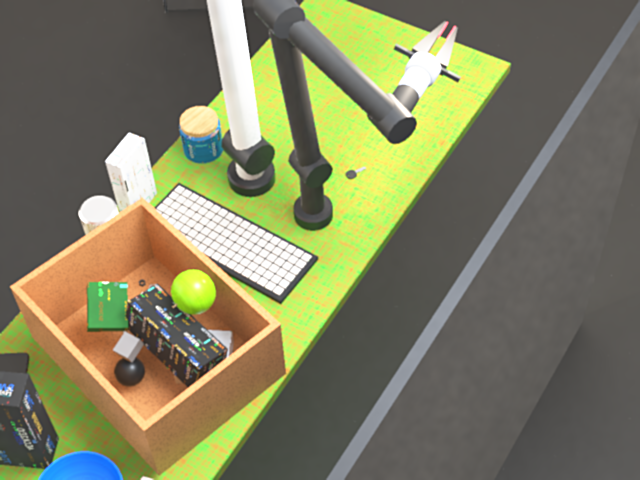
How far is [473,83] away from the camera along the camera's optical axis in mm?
2535

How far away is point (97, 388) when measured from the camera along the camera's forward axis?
1.94 metres

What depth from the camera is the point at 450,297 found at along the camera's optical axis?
5.410 ft

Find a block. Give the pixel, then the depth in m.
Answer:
(128,347), 2.032 m

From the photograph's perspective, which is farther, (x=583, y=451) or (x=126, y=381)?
(x=583, y=451)

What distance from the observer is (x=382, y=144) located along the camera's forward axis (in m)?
2.43

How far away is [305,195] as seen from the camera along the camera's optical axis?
2.23m

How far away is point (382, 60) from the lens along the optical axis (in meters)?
2.59

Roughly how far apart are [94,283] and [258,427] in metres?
1.04

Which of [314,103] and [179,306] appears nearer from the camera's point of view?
[179,306]

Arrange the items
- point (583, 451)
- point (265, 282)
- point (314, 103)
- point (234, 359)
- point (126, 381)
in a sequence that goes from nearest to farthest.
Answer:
point (234, 359), point (126, 381), point (265, 282), point (314, 103), point (583, 451)

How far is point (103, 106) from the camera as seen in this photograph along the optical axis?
3723 mm

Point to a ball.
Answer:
[129,372]

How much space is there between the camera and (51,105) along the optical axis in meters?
3.73

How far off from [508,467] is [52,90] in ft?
6.47

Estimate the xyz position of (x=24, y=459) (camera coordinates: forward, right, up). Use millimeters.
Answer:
(1968, -519, -385)

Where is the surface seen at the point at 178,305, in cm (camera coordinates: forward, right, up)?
(200.7, -25.3, -11.7)

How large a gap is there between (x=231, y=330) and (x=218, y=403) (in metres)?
0.21

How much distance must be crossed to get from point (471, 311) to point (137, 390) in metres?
0.68
